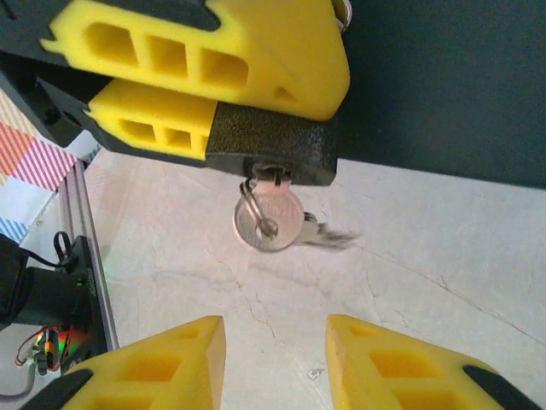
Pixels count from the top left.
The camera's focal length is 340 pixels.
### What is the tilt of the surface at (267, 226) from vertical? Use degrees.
44

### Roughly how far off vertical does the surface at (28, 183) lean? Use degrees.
1

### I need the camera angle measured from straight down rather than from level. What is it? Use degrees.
44

